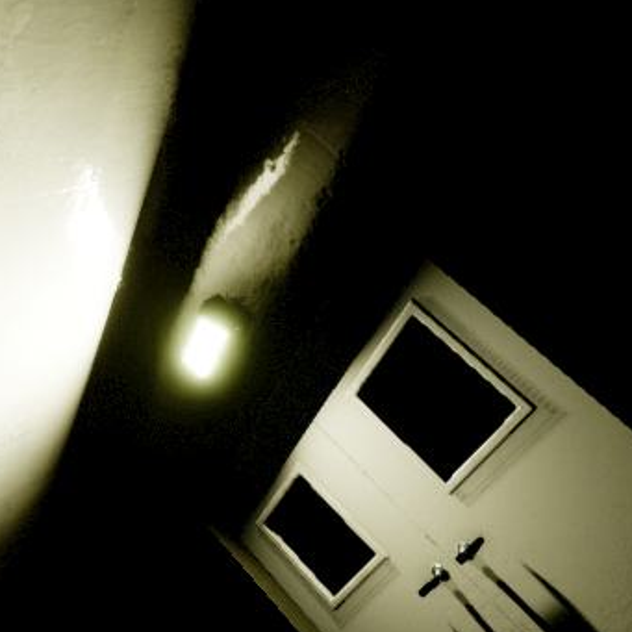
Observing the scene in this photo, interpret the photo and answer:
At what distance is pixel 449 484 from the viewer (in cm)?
332

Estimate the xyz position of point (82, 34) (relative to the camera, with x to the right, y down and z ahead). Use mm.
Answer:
(-870, -1065, 2188)

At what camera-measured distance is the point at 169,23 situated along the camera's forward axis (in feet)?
7.96

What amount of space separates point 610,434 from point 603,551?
0.64 metres

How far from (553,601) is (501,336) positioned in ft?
4.82

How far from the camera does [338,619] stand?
14.5 feet

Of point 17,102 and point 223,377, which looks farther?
point 223,377

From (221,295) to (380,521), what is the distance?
167 cm

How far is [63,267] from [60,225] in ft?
1.09

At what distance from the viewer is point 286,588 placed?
15.3 feet

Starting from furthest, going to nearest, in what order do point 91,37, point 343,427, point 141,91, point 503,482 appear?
point 343,427
point 503,482
point 141,91
point 91,37

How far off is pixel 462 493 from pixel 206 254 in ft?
6.56

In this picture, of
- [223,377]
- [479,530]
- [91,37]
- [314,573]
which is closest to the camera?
[91,37]

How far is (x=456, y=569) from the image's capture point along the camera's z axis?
140 inches

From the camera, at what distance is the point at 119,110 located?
261 centimetres

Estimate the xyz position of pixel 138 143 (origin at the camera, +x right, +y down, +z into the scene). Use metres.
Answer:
(-0.85, -0.84, 2.86)

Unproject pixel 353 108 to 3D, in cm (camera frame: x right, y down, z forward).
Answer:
(18, -98, 266)

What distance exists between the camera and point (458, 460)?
128 inches

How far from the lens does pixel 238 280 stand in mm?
3583

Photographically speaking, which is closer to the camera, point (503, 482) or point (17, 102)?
point (17, 102)

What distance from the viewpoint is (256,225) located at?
332cm

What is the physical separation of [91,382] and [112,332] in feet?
1.67

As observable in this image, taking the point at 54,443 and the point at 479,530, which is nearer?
the point at 479,530
